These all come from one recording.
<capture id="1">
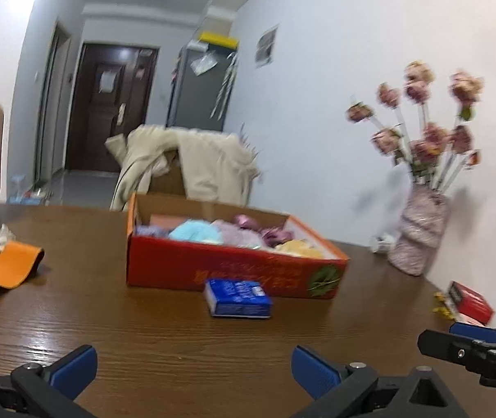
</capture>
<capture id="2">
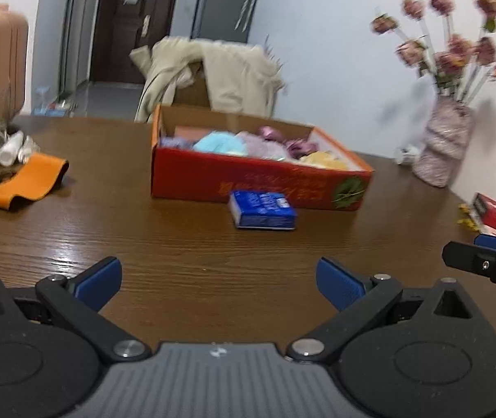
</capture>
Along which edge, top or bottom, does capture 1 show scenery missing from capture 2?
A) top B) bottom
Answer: A)
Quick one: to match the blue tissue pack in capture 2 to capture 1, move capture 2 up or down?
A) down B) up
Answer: A)
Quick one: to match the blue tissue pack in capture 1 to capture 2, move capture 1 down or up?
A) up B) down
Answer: A)
